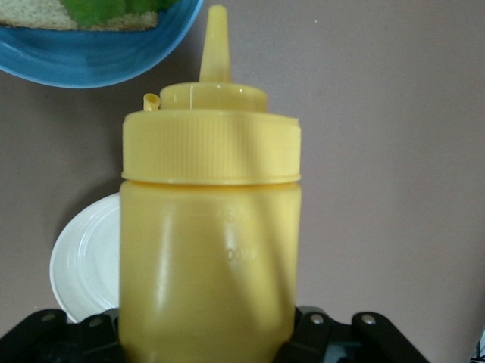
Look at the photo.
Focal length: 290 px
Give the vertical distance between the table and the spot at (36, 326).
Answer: Roughly 18.2 cm
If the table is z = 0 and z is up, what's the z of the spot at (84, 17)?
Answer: Roughly 2.6 cm
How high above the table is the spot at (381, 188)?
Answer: Roughly 0.0 cm
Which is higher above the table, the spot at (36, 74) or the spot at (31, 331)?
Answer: The spot at (31, 331)
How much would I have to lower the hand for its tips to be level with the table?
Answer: Roughly 13.6 cm
